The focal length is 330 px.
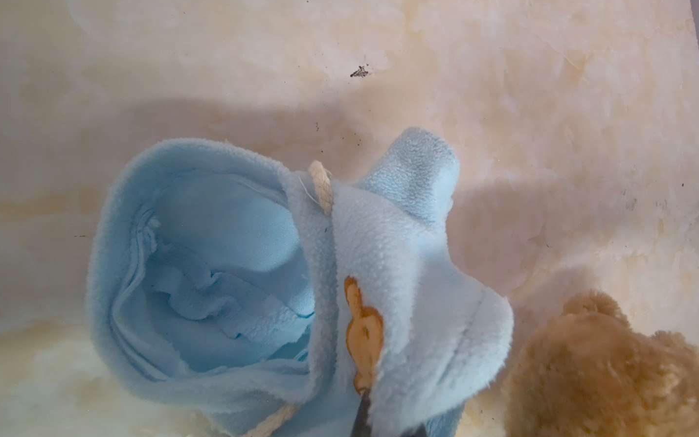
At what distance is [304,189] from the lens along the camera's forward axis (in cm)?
12.0

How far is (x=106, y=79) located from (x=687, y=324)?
22.87 inches

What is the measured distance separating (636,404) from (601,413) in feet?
0.041

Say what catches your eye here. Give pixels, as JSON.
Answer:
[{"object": "hoodie", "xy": [417, 266]}]

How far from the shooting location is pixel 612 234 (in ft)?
1.015

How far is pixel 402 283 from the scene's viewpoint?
0.087 meters

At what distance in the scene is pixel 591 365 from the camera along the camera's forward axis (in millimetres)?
123

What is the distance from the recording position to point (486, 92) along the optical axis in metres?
0.261

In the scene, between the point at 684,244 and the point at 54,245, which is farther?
the point at 684,244

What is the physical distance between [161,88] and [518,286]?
0.270 meters

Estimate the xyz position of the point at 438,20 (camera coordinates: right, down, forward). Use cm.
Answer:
(7.0, -14.4, 24.9)

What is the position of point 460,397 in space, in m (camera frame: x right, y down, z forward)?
(0.026, 0.039, 0.074)

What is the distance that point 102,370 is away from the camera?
15.8 cm

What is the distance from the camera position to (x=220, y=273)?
156 millimetres

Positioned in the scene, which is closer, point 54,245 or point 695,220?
point 54,245

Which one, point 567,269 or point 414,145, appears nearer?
point 414,145

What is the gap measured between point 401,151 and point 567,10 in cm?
33.1

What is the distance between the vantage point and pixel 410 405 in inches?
2.79
